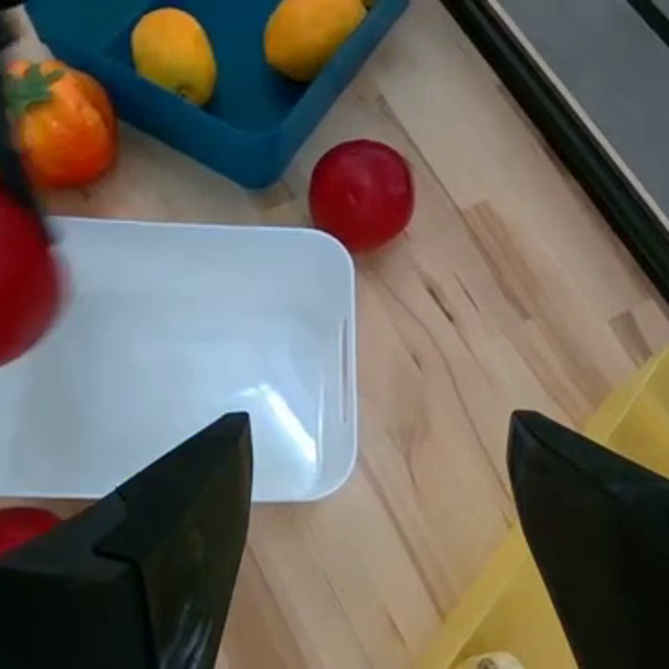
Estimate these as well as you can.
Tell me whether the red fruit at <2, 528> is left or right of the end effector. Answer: Left
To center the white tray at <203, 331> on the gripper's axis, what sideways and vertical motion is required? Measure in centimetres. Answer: 8.3 centimetres to the left, 7.3 centimetres down
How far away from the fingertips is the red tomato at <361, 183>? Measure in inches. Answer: 11.0 inches
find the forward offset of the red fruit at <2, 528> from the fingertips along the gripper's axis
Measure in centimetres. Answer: 13.3 centimetres
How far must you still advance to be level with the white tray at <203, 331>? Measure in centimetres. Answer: 25.6 centimetres
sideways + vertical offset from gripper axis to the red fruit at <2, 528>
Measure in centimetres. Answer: 15.7 centimetres to the left, 12.5 centimetres down
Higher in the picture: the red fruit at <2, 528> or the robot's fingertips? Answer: The robot's fingertips
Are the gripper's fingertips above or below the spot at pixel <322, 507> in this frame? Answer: Above
